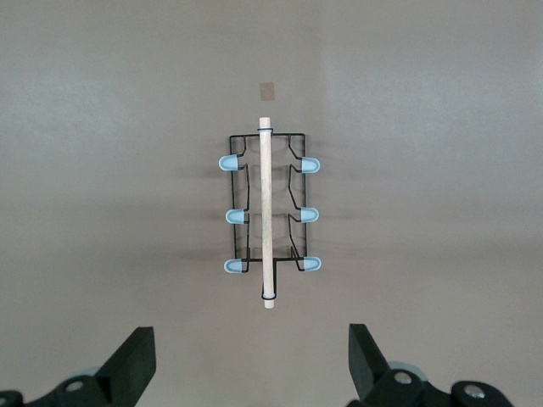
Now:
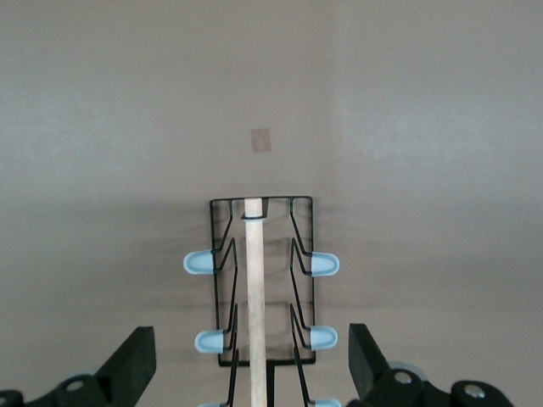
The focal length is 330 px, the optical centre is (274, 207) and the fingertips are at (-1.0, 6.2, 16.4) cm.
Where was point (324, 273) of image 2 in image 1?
[310, 171]
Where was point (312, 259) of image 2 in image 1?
[302, 163]
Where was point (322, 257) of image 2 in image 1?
[308, 160]
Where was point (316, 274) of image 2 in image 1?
[305, 171]
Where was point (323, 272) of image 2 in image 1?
[309, 170]
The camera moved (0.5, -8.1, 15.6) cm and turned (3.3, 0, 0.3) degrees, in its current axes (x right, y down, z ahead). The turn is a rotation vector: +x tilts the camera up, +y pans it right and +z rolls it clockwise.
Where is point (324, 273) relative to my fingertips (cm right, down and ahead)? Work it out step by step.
In image 1: (310, 171)
Lens distortion: small
With the camera's turn undone = (310, 171) rotated by (-3.3, 0, -0.3) degrees = (310, 190)
Parallax in y = 190 - 273 = -83 px
Pixels from centre = 190 - 207 = -17 px
Depth = (focal length * move down - pixels from centre * move ahead) / parallax = (330 * (-8.1) - (-17) * 15.6) / (-83) = (-2673 - (-265.2)) / (-83) = -2407.8 / (-83) = 29.0 cm
Right of the camera = (x - centre x) * depth / focal length = (324 - 274) * 29.0 / 330 = 4.4 cm
Down from the camera = (y - centre y) * depth / focal length = (273 - 207) * 29.0 / 330 = 5.8 cm
Offset = (right, down, depth) - fingertips = (4.4, 5.8, 29.0) - (-1.0, 6.2, 16.4) = (5.4, -0.4, 12.6) cm
Between the fingers? no
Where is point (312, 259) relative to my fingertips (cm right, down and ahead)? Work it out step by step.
In image 1: (302, 163)
Lens distortion: small
With the camera's turn undone = (302, 163) rotated by (-3.3, 0, -0.3) degrees = (302, 182)
Parallax in y = 182 - 259 = -77 px
Pixels from centre = 182 - 207 = -25 px
Depth = (focal length * move down - pixels from centre * move ahead) / parallax = (330 * (-8.1) - (-25) * 15.6) / (-77) = (-2673 - (-390)) / (-77) = -2283 / (-77) = 29.6 cm
Right of the camera = (x - centre x) * depth / focal length = (312 - 274) * 29.6 / 330 = 3.4 cm
Down from the camera = (y - centre y) * depth / focal length = (259 - 207) * 29.6 / 330 = 4.7 cm
Offset = (right, down, depth) - fingertips = (3.4, 4.7, 29.6) - (-1.0, 6.2, 16.4) = (4.4, -1.5, 13.2) cm
Between the fingers? no
